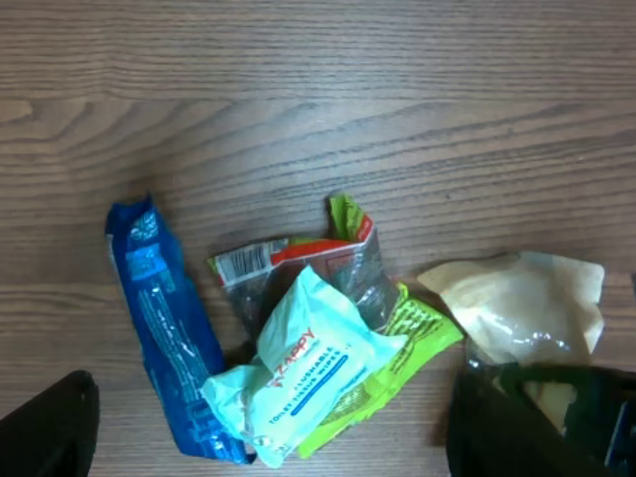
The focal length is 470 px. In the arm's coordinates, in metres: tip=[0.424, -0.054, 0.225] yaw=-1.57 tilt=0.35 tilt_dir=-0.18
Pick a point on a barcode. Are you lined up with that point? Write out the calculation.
Barcode: pixel (243, 262)
Going straight down, the gripper lands at: (242, 248)
Gap right in the picture ≈ 0.001 m
Gap up in the picture ≈ -0.008 m
Picture right, in the arm's axes = (cos(yaw), sin(yaw)) = (cos(-1.57), sin(-1.57)) = (0.001, -1.000)
Picture up, in the arm's axes = (-sin(yaw), cos(yaw)) = (1.000, 0.001)
Move = gap right × picture right + gap up × picture up = 0.001 × (0.001, -1.000) + (-0.008) × (1.000, 0.001) = (-0.008, -0.001) m
Goal = tip + move = (0.424, -0.054) + (-0.008, -0.001) = (0.416, -0.055) m
Length of the move = √((-0.008)² + (-0.001)²) = 0.008 m
Lined up (within 0.02 m)? 0.008 < 0.02, so yes
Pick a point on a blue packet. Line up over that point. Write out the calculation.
Blue packet: pixel (183, 354)
Going straight down, the gripper lands at: (242, 248)
Gap right in the picture ≈ -0.037 m
Gap up in the picture ≈ -0.065 m
Picture right, in the arm's axes = (cos(yaw), sin(yaw)) = (cos(-1.57), sin(-1.57)) = (0.001, -1.000)
Picture up, in the arm's axes = (-sin(yaw), cos(yaw)) = (1.000, 0.001)
Move = gap right × picture right + gap up × picture up = -0.037 × (0.001, -1.000) + (-0.065) × (1.000, 0.001) = (-0.065, 0.037) m
Goal = tip + move = (0.424, -0.054) + (-0.065, 0.037) = (0.359, -0.017) m
Length of the move = √((-0.065)² + 0.037²) = 0.075 m
Already lined up (within 0.02 m)? 0.075 ≥ 0.02, so no
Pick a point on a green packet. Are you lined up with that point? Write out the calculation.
Green packet: pixel (416, 322)
Going straight down, the gripper lands at: (242, 248)
Gap right in the picture ≈ 0.122 m
Gap up in the picture ≈ -0.052 m
Picture right, in the arm's axes = (cos(yaw), sin(yaw)) = (cos(-1.57), sin(-1.57)) = (0.001, -1.000)
Picture up, in the arm's axes = (-sin(yaw), cos(yaw)) = (1.000, 0.001)
Move = gap right × picture right + gap up × picture up = 0.122 × (0.001, -1.000) + (-0.052) × (1.000, 0.001) = (-0.052, -0.122) m
Goal = tip + move = (0.424, -0.054) + (-0.052, -0.122) = (0.372, -0.176) m
Length of the move = √((-0.052)² + (-0.122)²) = 0.133 m
Lined up (within 0.02 m)? 0.133 ≥ 0.02, so no
